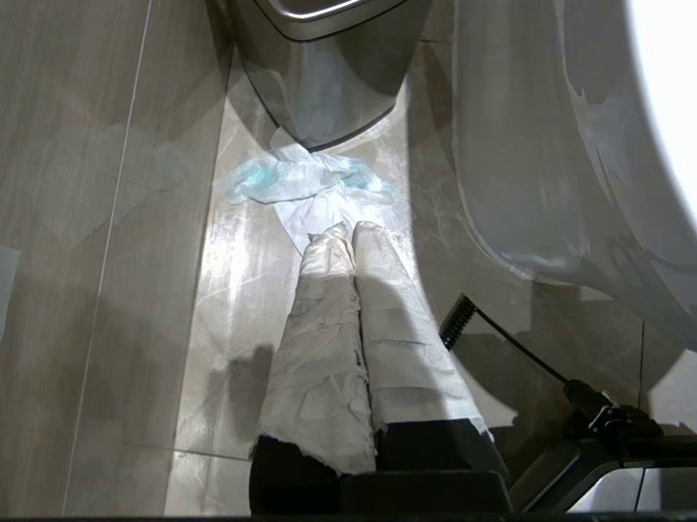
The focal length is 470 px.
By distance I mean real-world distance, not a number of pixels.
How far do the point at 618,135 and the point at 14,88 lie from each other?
13.00 inches

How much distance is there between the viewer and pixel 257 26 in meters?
0.438

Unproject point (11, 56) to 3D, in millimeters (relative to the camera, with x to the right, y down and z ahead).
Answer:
(-168, -103, 222)

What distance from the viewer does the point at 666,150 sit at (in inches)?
9.89

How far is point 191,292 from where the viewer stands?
1.999 feet

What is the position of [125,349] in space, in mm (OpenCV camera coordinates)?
(-203, 80, 415)

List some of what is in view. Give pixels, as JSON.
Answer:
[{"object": "bowl", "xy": [565, 180]}]

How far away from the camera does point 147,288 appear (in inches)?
17.91

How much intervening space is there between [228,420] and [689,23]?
59.9 centimetres

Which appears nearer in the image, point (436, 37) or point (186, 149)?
point (186, 149)

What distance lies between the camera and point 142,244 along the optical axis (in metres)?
0.429

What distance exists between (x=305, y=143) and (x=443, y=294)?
293 mm

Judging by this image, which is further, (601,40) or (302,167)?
(302,167)

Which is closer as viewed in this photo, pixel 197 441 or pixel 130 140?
pixel 130 140

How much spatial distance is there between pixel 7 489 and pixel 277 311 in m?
0.399

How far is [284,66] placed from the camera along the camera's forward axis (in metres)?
0.477

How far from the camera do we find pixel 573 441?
0.485 metres

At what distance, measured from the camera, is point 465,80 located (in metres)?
0.698
